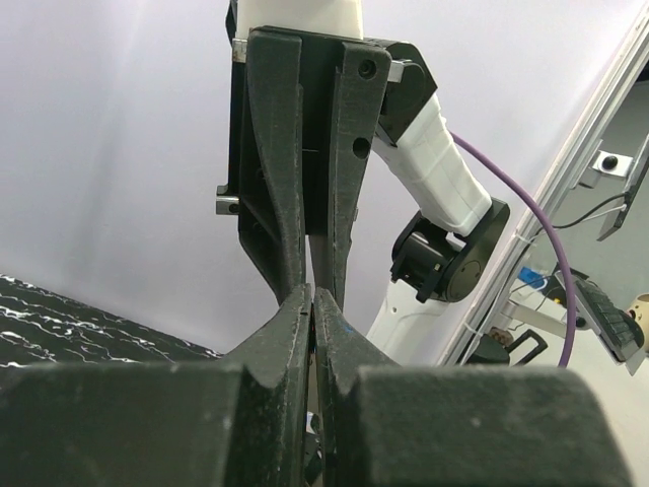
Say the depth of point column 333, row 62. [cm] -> 17.4 centimeters
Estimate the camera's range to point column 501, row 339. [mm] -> 2085 millimeters
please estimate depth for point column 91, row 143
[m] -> 0.702 meters
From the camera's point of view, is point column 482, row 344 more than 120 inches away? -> no
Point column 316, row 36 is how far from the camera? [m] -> 0.167 meters
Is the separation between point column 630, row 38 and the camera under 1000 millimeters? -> yes
